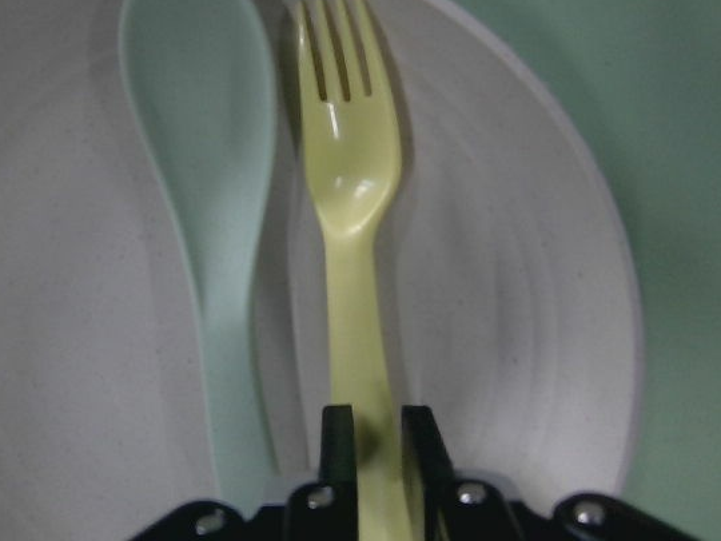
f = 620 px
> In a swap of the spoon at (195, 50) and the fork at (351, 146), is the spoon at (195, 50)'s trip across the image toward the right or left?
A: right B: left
A
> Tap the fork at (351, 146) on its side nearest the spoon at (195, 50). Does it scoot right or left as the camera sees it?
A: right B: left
A
